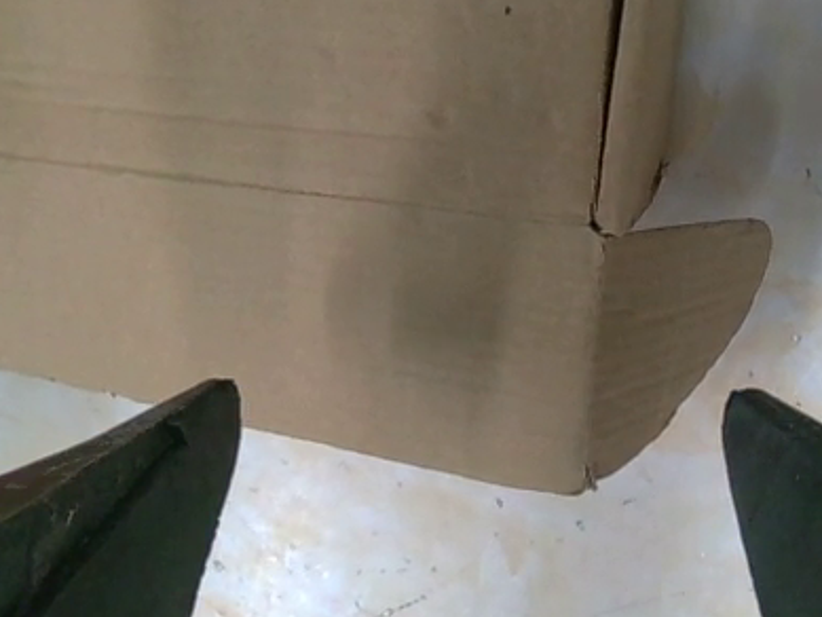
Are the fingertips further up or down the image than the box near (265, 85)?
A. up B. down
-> B
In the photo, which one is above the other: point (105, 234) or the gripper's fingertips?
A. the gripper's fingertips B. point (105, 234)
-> B
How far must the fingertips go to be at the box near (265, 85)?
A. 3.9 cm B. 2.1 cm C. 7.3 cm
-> C
